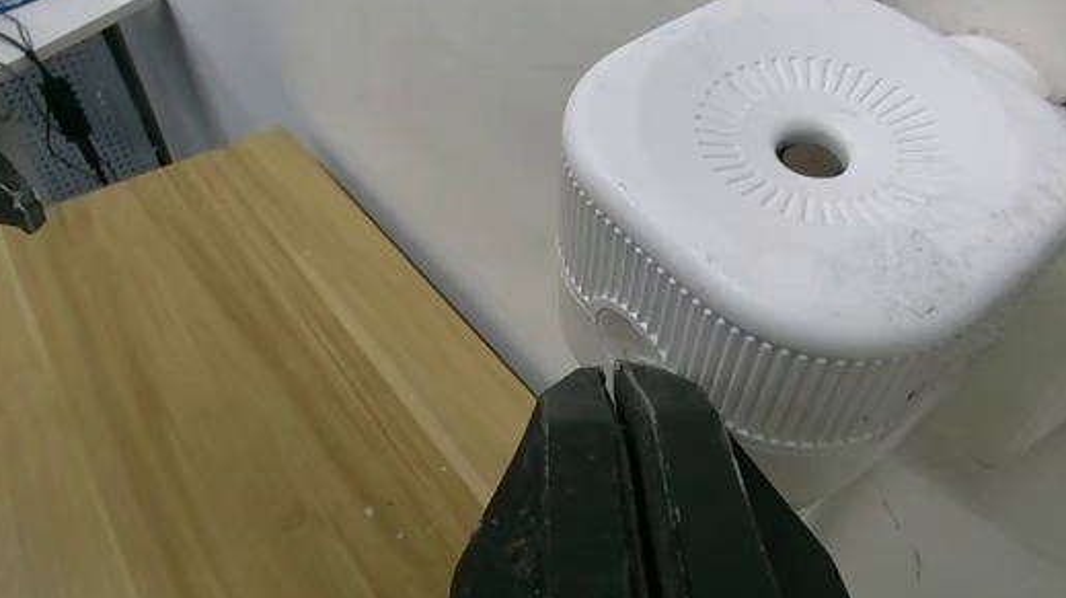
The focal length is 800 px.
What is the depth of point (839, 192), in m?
0.089
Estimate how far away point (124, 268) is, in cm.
45.6
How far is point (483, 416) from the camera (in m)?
0.381
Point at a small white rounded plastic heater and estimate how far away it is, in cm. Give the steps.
Position in the image: (816, 196)
Edge pixels: (588, 75), (984, 343)
Span in the image = √((984 - 588)² + (343 - 75)²) = 478 px
Physical span ≈ 5.5 cm
Distance = focal length · physical span / span in the image = 800 · 5.5 / 478 = 9.2 cm
